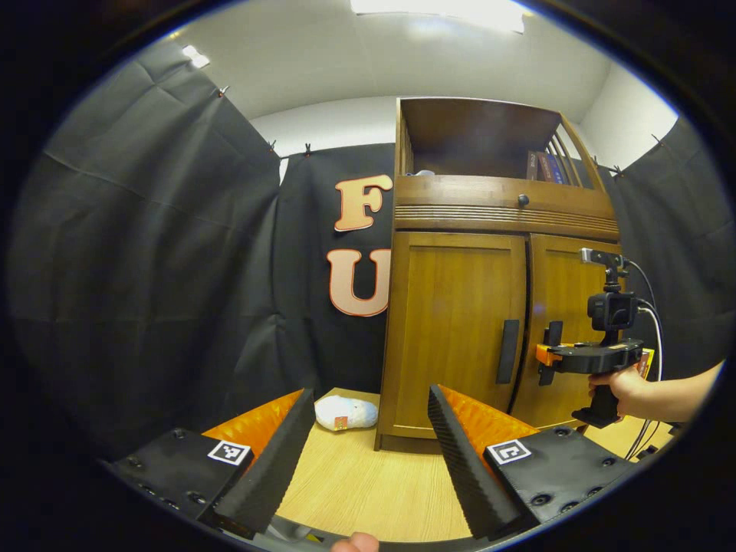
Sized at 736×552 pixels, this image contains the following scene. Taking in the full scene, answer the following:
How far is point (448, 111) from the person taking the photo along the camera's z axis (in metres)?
0.655

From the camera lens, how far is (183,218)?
2.137 ft

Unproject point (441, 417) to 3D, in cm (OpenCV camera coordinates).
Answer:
(4.2, 9.2, 11.5)

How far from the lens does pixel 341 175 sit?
3.840 feet

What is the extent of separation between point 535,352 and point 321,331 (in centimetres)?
89.6

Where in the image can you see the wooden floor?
(372, 491)

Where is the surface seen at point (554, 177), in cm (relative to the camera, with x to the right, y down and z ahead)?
(62.3, -37.8, 58.0)

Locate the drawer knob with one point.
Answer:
(523,200)

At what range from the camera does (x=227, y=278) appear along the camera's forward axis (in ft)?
2.884

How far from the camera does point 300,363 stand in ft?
3.432

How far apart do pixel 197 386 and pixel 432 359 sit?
0.852 metres

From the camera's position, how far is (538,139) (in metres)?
0.633

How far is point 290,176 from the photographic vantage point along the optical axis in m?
1.205

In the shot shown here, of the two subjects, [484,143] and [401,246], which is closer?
[401,246]

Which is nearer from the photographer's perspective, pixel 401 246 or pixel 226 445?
pixel 226 445

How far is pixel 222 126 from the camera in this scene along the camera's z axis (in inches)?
28.05

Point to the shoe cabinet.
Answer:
(495, 307)

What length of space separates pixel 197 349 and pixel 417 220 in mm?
884

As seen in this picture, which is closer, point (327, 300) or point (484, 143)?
point (484, 143)

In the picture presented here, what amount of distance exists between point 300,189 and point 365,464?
4.347 ft
